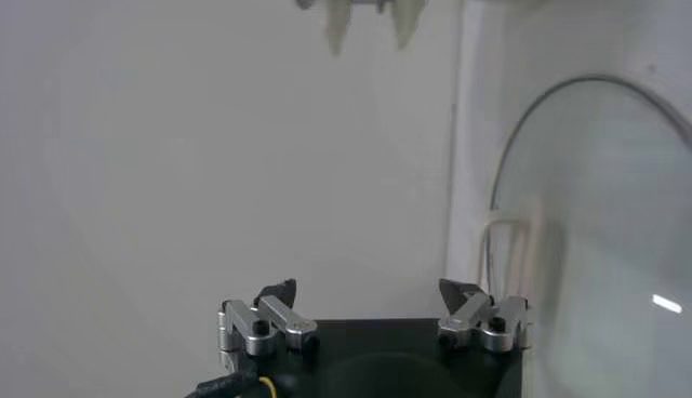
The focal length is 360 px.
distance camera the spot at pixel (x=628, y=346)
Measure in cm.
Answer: Estimated at 21.0 cm.
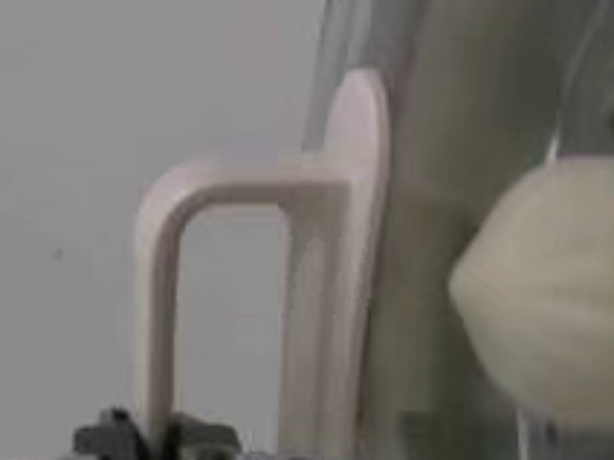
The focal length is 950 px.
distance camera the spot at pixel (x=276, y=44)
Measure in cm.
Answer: Estimated at 50.9 cm.
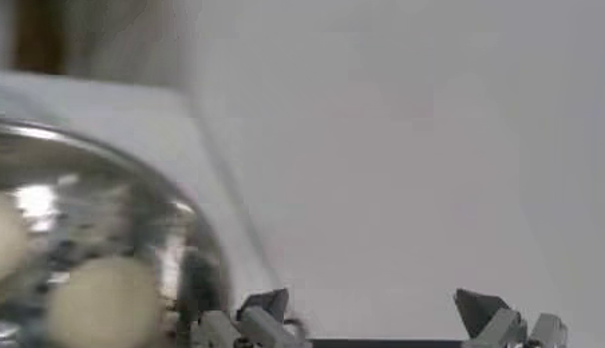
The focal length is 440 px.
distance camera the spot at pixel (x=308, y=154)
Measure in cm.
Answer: Estimated at 56.7 cm.
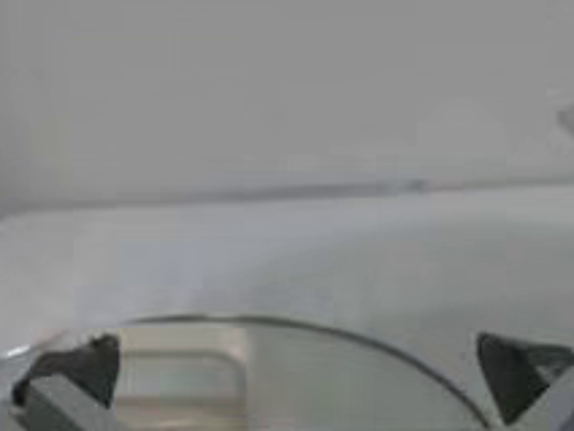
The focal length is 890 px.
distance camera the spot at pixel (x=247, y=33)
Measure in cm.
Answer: Estimated at 65.4 cm.
